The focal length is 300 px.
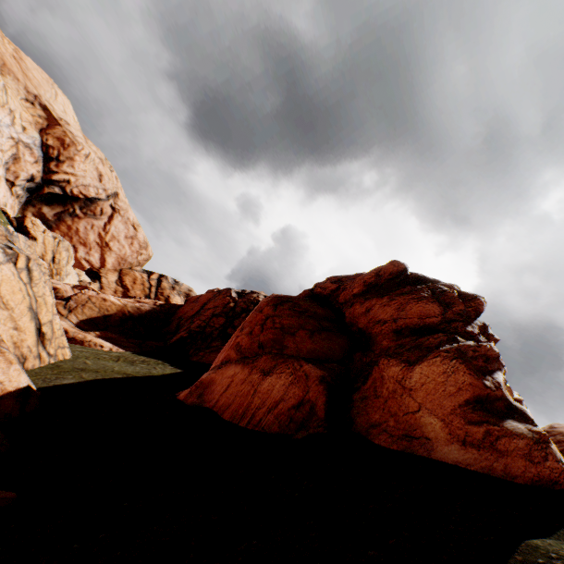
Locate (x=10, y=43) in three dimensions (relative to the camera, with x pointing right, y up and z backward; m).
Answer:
(-41.55, 36.45, -45.49)

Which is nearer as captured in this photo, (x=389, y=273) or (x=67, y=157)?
(x=389, y=273)

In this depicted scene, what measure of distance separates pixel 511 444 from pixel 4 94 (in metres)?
56.9

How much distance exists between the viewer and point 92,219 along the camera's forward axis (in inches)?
2068

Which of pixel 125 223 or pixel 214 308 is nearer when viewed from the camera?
pixel 214 308

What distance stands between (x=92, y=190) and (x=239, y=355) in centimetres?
5166

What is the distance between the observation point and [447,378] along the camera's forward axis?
23.2 feet

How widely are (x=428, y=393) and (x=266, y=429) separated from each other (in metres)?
5.32

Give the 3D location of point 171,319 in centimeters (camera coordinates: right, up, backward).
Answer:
(-1281, -441, -3445)

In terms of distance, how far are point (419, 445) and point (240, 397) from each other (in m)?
5.99

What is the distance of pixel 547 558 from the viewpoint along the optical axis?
11.8 ft

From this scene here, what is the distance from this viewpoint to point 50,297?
57.9 ft

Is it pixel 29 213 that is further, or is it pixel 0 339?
pixel 29 213

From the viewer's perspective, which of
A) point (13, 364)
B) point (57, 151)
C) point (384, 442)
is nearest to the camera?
point (384, 442)

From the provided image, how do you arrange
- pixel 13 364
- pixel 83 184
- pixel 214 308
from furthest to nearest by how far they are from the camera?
pixel 83 184 → pixel 214 308 → pixel 13 364

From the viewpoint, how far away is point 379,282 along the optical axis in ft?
40.3

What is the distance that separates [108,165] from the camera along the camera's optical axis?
186ft

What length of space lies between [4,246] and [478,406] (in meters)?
20.7

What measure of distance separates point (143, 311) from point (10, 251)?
60.2 ft

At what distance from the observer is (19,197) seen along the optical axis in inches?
1675

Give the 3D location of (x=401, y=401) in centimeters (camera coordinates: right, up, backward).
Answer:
(316, -315, -776)

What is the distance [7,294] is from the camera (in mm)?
14049

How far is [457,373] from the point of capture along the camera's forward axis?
6.96m
